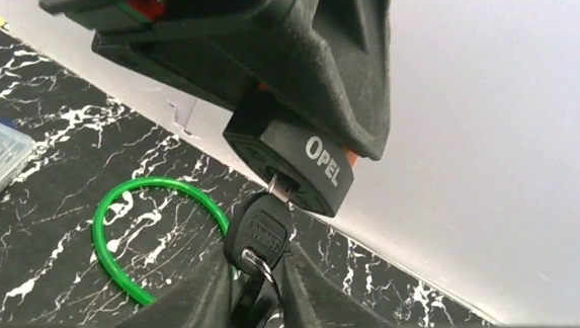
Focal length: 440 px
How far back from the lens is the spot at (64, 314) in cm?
42.2
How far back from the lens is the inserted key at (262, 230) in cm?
12.6
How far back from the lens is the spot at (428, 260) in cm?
74.4
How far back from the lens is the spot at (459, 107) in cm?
61.0
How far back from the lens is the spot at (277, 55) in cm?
8.2
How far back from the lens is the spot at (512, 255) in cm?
69.9
